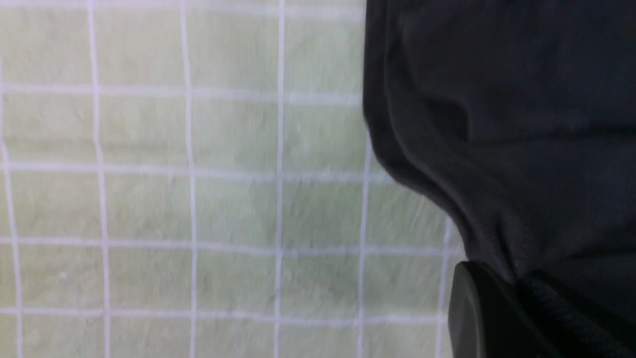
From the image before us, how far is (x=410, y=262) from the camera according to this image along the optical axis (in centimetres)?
25.8

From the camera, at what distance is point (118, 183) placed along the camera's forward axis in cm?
24.1

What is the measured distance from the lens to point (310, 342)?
26.3cm

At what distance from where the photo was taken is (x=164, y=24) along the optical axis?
0.225 m

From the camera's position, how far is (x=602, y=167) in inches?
9.18

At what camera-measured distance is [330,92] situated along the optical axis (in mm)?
238

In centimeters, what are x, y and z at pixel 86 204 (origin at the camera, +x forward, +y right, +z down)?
(24.3, -12.5, 1.1)

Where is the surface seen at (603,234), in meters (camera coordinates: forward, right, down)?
(0.232, 0.146, 0.026)

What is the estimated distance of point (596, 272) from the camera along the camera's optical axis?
23.1 cm

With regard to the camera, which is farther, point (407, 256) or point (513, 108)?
point (407, 256)

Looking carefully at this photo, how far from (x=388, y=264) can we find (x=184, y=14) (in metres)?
0.172

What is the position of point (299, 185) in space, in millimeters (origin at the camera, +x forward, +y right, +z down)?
(247, -11, 1)

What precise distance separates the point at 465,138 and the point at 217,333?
6.93 inches

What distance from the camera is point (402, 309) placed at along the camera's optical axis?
0.263 meters

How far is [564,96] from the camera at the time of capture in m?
0.233

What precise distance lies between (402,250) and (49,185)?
0.195 metres

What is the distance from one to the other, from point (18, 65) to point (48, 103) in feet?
0.075

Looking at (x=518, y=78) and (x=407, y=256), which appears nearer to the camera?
(x=518, y=78)

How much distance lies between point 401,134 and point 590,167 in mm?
99

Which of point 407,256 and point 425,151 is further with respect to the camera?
point 407,256

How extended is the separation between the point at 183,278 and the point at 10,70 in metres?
0.138
